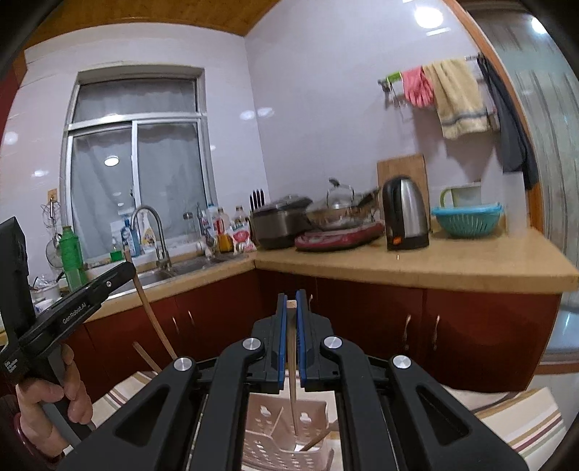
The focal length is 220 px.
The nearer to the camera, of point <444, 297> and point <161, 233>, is point <444, 297>.
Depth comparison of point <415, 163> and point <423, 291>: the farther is point <415, 163>.
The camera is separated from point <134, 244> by 1082 millimetres.
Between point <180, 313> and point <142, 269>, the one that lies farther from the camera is point <142, 269>.
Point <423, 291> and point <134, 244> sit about 1397 millimetres from each other.
